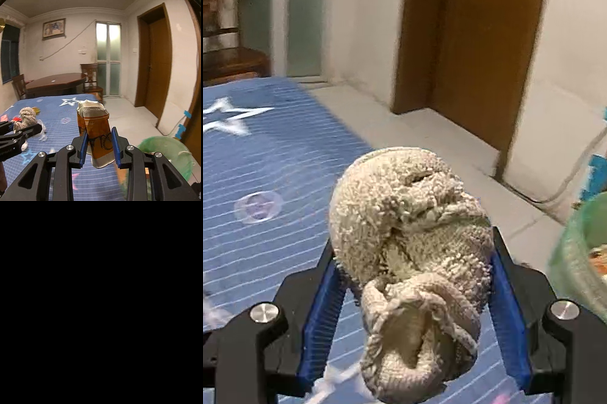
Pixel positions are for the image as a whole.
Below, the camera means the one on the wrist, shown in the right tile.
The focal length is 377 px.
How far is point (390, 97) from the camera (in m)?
2.25
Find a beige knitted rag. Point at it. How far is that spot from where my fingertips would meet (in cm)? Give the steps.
Where the fingertips would meet: at (415, 249), depth ~ 13.1 cm
Beige knitted rag: at (413, 255), depth ~ 9.4 cm
Forward = object depth - fingertip depth = 9.4 - 13.1 = -3.7 cm
Right of the fingertips ~ -0.1 cm
Down from the fingertips ~ -0.8 cm
Distance = sqrt(forward**2 + right**2 + down**2) = sqrt((-3.7)**2 + (-0.1)**2 + (-0.8)**2) = 3.8 cm
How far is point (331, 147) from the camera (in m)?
0.42
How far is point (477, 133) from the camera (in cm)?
210.0
